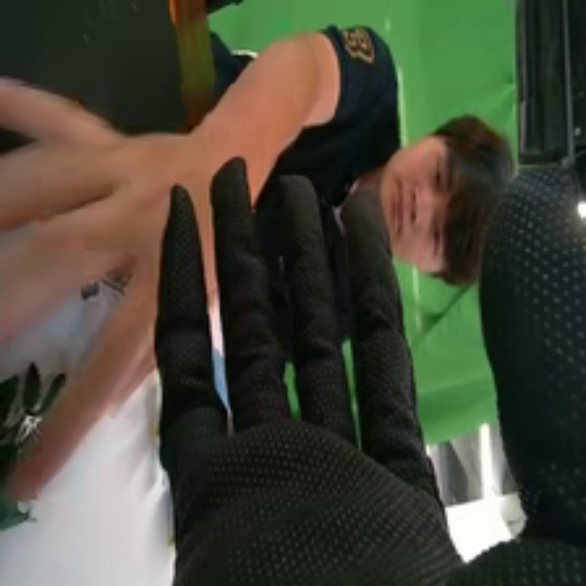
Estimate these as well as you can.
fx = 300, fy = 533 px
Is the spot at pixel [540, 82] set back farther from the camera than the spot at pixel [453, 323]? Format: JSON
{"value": true}
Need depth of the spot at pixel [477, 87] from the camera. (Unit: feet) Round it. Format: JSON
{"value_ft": 4}
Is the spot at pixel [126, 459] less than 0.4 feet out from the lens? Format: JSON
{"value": false}
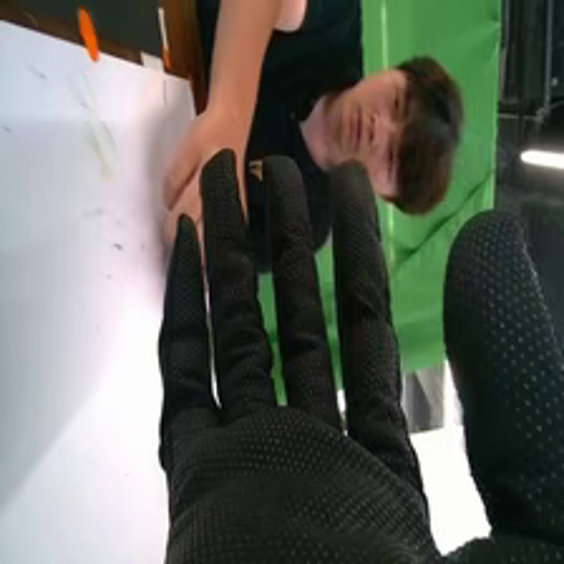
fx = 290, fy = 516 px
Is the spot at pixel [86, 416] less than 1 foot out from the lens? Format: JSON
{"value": true}
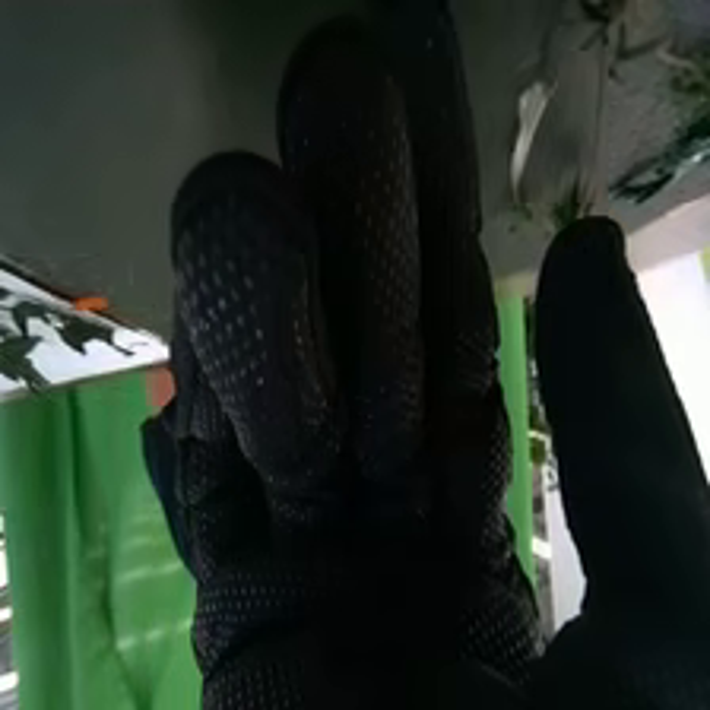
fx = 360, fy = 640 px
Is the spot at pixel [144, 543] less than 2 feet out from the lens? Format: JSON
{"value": false}
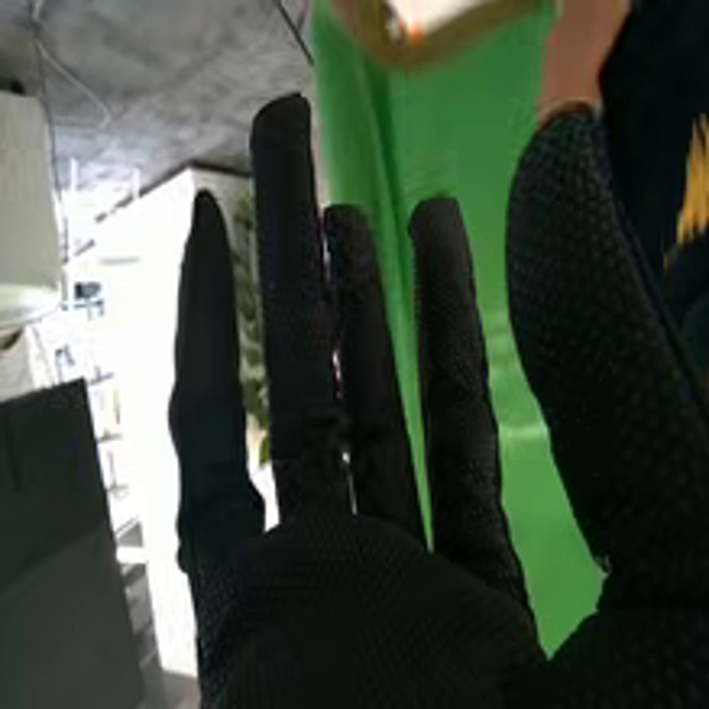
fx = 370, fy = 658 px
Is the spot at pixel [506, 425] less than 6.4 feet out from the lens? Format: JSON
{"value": true}
